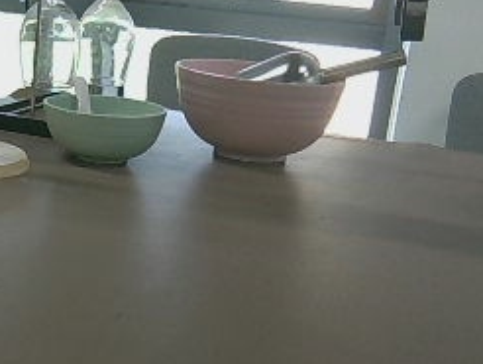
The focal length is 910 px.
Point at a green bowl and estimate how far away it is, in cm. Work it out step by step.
Position in the image: (120, 128)
Edges: (48, 126), (158, 134)
Size in pixels = √((158 - 48)² + (134 - 126)²) = 110 px
True size ≈ 11.7 cm
Depth = focal length × true size / size in pixels = 910 × 11.7 / 110 = 96.8 cm
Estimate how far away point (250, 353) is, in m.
0.53
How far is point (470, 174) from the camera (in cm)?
108.3
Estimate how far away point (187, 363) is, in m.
0.51
